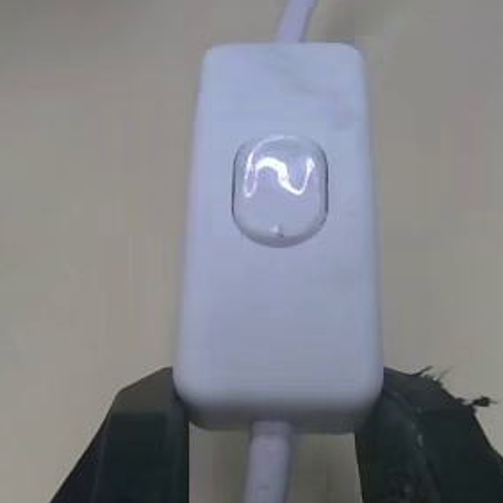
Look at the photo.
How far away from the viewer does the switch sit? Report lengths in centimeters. 8.5 cm
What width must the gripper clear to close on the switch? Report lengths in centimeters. 1.2 cm
